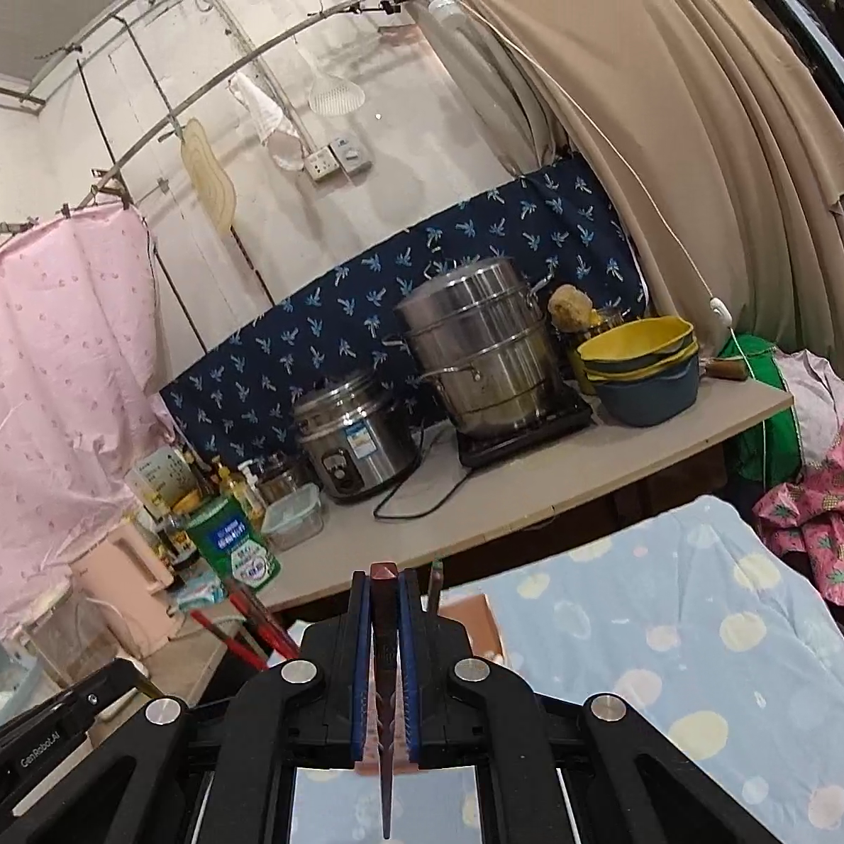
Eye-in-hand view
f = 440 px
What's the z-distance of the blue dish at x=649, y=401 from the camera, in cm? About 64.7cm.
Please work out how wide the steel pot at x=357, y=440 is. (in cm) About 23.5cm.
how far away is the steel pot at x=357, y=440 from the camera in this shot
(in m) About 0.953m.
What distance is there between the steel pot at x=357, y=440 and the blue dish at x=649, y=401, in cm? About 59.8cm.
